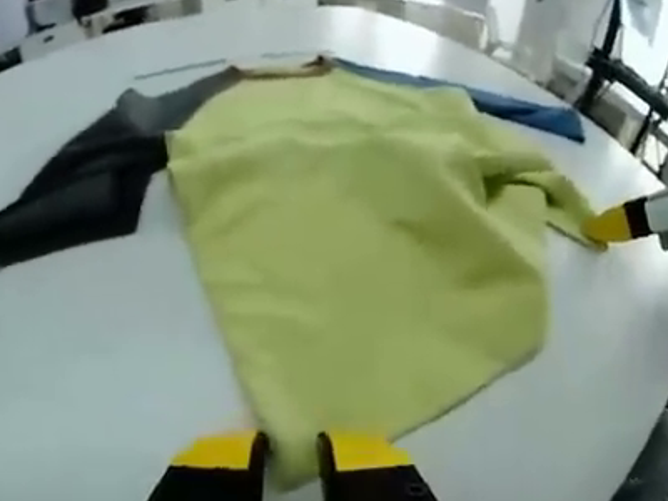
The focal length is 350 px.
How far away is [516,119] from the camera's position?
389 mm

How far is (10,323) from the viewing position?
139 mm

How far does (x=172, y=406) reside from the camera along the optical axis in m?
0.130

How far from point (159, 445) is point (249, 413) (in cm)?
4.2

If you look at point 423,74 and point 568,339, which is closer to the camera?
point 568,339

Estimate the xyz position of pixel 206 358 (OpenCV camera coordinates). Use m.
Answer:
(-0.058, 0.049, 0.148)

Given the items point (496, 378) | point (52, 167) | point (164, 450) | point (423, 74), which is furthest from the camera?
point (423, 74)

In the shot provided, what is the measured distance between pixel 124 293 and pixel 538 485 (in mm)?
230

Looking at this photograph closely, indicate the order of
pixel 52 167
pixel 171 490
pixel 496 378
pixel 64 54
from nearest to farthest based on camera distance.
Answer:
pixel 171 490, pixel 496 378, pixel 52 167, pixel 64 54

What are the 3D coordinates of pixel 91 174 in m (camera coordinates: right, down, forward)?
(-0.163, -0.057, 0.197)

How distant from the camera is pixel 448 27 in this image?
253.6 cm

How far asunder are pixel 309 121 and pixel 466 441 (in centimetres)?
25.6

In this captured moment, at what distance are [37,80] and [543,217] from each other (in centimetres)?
78.2

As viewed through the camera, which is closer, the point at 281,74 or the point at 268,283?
the point at 268,283

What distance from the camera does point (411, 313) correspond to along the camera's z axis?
6.61 inches

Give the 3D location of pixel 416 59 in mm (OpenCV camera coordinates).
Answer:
(145, -319, 519)

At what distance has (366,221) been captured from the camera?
204 millimetres

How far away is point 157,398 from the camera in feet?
0.429

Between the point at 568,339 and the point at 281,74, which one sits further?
the point at 281,74

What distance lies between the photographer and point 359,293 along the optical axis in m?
0.173

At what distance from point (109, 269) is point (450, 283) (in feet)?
0.627

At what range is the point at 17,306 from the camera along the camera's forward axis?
147mm

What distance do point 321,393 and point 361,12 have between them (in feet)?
3.541
